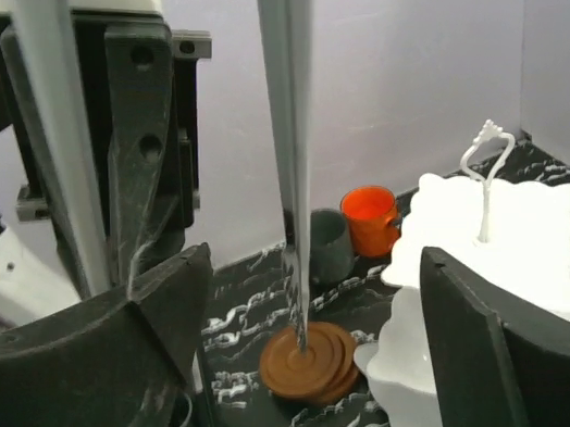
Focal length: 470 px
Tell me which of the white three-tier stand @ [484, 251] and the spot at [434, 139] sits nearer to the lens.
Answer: The white three-tier stand @ [484, 251].
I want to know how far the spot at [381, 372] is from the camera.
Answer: 0.444 meters.
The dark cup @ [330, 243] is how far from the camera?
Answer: 0.700 meters.
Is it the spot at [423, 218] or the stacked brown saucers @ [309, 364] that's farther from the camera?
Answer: The stacked brown saucers @ [309, 364].
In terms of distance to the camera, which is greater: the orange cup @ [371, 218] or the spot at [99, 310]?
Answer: The orange cup @ [371, 218].
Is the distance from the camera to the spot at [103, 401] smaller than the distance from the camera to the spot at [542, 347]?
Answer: No.
